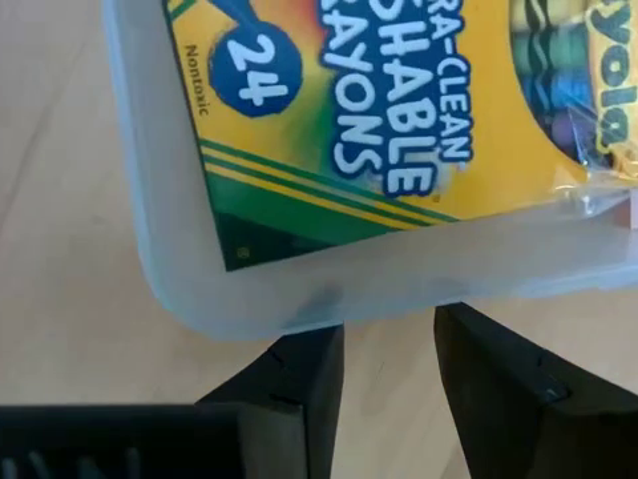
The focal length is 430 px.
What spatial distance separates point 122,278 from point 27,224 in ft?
0.08

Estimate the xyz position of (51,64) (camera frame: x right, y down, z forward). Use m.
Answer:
(-0.059, -0.039, 0.099)

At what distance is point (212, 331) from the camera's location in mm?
111

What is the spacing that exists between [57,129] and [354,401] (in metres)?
0.10

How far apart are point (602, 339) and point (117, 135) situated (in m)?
0.16

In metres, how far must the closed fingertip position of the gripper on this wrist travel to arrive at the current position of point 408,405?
0.04

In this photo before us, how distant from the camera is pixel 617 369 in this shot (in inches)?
5.55

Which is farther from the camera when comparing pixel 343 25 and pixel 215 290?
pixel 215 290

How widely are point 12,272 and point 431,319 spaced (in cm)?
10.8

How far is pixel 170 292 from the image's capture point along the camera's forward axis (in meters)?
0.11

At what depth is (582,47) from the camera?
0.07 metres

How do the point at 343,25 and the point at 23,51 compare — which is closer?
the point at 343,25

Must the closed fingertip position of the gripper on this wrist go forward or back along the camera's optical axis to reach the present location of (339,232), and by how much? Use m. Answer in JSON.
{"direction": "back", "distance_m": 0.037}

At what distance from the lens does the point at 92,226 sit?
0.11 meters

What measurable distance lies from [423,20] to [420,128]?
0.02 metres

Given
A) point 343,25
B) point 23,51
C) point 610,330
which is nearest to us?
point 343,25

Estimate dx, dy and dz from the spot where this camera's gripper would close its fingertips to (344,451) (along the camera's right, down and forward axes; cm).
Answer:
(-0.9, 4.3, 1.8)

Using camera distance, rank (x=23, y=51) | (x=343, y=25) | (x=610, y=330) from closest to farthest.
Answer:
1. (x=343, y=25)
2. (x=23, y=51)
3. (x=610, y=330)

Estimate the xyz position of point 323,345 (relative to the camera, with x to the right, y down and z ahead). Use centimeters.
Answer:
(0.1, 1.9, 7.8)

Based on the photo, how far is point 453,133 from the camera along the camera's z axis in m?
0.07

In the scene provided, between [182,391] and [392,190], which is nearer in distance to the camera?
[392,190]

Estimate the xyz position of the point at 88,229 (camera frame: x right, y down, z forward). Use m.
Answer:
(-0.055, -0.002, 0.105)

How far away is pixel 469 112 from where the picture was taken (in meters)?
0.07

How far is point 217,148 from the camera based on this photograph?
0.219ft

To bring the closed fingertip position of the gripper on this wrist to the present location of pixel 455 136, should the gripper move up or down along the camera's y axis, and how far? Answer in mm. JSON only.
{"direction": "up", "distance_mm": 37}

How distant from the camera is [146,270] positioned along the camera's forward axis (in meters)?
0.11

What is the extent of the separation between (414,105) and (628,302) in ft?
0.40
